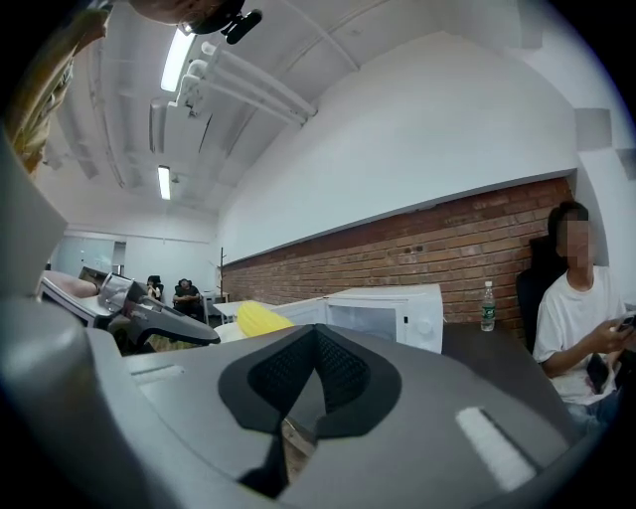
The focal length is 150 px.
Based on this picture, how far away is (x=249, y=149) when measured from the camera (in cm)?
199.1

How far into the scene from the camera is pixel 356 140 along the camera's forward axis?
0.955 meters

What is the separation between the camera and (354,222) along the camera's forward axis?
95.7cm

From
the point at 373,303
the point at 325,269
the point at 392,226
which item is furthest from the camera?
the point at 325,269

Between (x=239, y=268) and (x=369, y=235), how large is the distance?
2.516 meters

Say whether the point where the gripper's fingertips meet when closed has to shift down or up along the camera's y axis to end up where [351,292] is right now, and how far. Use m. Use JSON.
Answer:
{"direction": "down", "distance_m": 0.141}

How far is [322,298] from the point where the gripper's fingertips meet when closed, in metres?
0.524

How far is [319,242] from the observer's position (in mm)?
1321

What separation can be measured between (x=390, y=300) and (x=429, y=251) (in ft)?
1.743

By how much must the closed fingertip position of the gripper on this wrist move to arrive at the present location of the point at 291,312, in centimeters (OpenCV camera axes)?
(-8.7, 16.3, 39.2)

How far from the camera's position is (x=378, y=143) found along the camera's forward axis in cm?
84.2

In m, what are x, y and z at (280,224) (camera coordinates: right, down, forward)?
(-0.392, -0.279, 1.521)

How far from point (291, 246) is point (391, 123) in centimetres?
138.4

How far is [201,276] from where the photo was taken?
10.814 ft

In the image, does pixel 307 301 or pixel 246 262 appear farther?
pixel 246 262

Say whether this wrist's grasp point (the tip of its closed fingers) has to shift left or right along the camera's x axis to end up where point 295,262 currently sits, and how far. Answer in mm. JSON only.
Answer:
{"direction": "left", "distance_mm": 228}

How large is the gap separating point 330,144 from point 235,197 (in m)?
2.494

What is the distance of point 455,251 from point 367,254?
546 mm

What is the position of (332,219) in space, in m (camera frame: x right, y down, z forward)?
(0.102, -0.231, 1.073)

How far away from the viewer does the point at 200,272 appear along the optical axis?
329.6 centimetres

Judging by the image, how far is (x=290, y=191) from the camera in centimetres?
144.4

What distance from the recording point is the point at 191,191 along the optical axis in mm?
2775

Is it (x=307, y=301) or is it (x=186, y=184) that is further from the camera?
(x=186, y=184)

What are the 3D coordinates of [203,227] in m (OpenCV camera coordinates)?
(-3.164, -0.653, 3.504)

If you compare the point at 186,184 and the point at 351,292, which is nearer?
the point at 351,292

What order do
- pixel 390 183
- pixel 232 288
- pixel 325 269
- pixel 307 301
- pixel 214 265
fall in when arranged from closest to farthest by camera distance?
pixel 307 301 → pixel 390 183 → pixel 325 269 → pixel 232 288 → pixel 214 265

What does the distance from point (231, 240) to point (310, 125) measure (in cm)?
241.7
